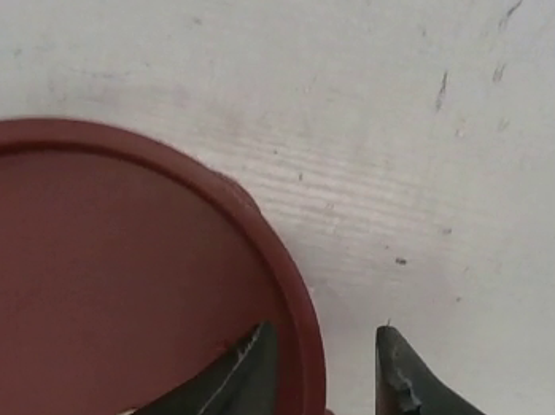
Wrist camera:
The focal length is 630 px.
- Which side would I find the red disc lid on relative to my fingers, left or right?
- That's left.
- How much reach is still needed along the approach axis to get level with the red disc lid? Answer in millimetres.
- About 24 mm.
